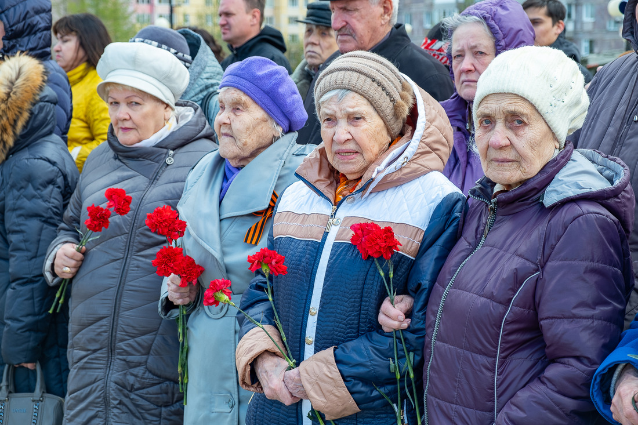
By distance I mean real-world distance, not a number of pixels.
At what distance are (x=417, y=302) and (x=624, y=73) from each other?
1520 mm

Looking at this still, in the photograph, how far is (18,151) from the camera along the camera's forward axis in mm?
4055

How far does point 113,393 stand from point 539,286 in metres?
2.44

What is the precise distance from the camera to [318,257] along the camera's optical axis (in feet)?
8.41

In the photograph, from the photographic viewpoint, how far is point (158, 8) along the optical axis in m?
67.8

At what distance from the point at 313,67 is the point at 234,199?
315cm

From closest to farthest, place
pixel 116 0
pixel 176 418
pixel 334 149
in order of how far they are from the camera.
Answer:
pixel 334 149
pixel 176 418
pixel 116 0

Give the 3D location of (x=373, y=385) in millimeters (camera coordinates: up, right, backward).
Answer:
(-639, 200, -2402)

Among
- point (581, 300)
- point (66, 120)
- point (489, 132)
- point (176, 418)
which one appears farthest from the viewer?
point (66, 120)

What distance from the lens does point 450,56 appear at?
4.29 meters

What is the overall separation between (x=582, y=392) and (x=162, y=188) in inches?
95.9

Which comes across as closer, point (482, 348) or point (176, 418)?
point (482, 348)

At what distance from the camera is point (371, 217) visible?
255 cm

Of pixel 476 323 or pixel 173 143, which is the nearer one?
pixel 476 323

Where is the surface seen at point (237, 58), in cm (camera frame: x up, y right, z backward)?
(144, -76, -611)

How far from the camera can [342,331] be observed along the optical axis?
249cm

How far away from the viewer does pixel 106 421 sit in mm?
3508

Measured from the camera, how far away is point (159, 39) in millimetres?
4926

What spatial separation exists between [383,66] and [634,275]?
129 centimetres

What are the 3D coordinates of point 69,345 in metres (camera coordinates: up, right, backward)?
(-0.76, -1.41, -3.69)

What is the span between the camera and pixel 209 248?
3.11 metres

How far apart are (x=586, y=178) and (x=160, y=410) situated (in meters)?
2.51

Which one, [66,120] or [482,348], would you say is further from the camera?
[66,120]
